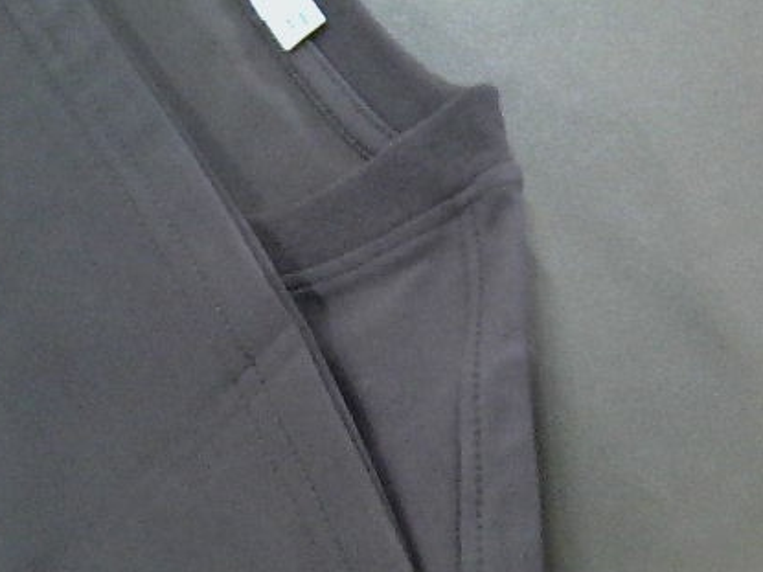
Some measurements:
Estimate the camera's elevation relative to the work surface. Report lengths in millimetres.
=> 197 millimetres.
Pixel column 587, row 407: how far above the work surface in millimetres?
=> 0 millimetres.
